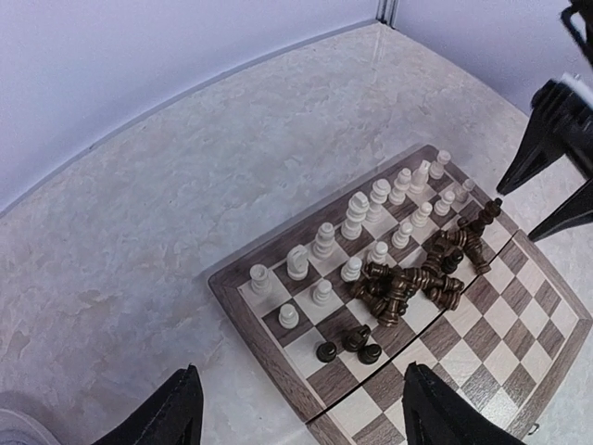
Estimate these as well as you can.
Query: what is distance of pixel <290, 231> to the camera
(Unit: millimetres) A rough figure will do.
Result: 295 millimetres
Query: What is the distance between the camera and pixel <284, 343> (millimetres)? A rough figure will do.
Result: 242 millimetres
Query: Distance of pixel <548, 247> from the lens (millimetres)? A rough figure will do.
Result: 315 millimetres
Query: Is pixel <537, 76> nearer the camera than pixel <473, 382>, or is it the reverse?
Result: pixel <473, 382>
